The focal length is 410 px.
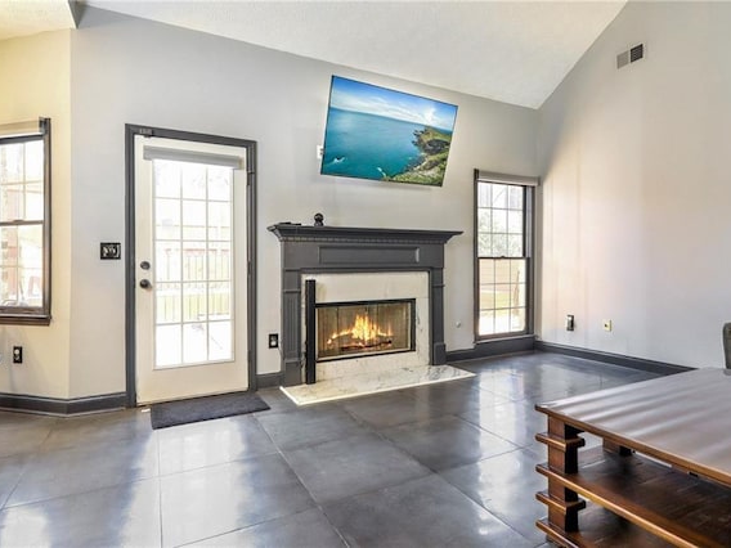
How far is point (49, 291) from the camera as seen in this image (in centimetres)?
301

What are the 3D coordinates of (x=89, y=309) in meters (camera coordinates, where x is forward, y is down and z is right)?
(3.06, 0.27, -2.08)

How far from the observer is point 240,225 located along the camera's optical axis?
140 inches

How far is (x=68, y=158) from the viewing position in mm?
2995

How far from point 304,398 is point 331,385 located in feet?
1.35

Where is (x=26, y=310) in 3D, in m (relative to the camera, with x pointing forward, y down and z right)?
(3.07, 0.28, -2.57)

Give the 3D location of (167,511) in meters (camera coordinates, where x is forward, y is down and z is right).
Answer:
(1.83, 1.07, -0.89)

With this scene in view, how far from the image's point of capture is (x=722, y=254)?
364 centimetres

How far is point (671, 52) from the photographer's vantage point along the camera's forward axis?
3947 millimetres

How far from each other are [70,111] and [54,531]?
2763 millimetres

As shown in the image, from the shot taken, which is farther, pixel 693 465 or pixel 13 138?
pixel 13 138

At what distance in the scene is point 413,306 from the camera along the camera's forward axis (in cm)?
442

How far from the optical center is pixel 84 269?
9.99 ft

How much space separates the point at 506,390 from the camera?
3618 millimetres

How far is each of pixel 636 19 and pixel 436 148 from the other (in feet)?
7.63

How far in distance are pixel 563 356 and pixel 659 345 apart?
1019mm

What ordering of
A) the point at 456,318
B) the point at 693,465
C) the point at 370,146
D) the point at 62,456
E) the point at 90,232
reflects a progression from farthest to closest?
the point at 456,318 → the point at 370,146 → the point at 90,232 → the point at 62,456 → the point at 693,465

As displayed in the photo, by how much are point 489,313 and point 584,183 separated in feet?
5.97

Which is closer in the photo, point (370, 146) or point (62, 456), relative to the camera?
point (62, 456)

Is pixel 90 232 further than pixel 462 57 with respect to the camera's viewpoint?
No

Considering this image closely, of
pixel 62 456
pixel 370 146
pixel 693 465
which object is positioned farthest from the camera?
pixel 370 146

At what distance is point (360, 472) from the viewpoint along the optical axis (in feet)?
7.16

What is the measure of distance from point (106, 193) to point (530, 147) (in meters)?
4.67
